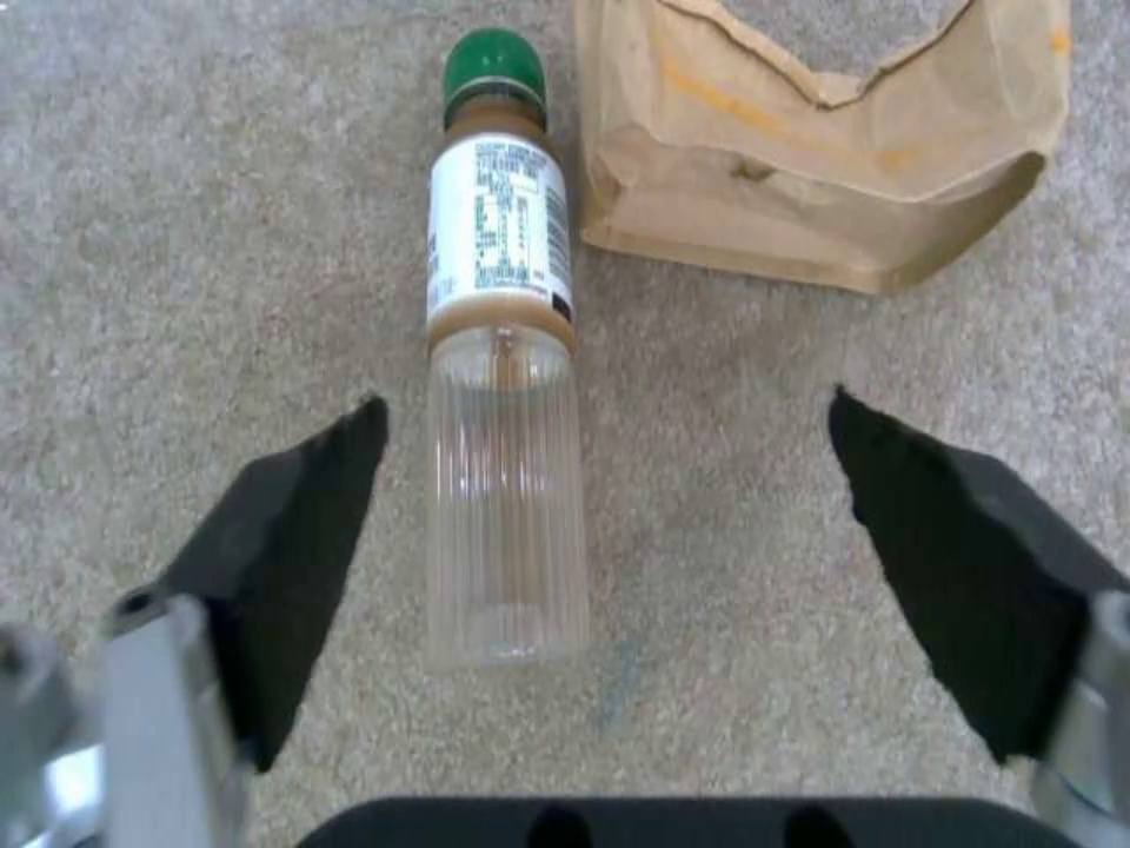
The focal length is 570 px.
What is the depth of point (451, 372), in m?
0.184
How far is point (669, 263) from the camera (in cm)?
24.3
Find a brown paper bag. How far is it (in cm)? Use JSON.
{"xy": [812, 153], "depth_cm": 19.1}
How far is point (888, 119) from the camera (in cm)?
19.1
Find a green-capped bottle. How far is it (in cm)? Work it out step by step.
Position in the image: (504, 389)
Endpoints: (428, 348), (575, 344)
Apparent size = √((575 − 428)² + (348 − 344)²) = 147 px
Real size ≈ 4.9 cm
Depth = focal length × real size / apparent size = 570 × 4.9 / 147 = 19.0 cm
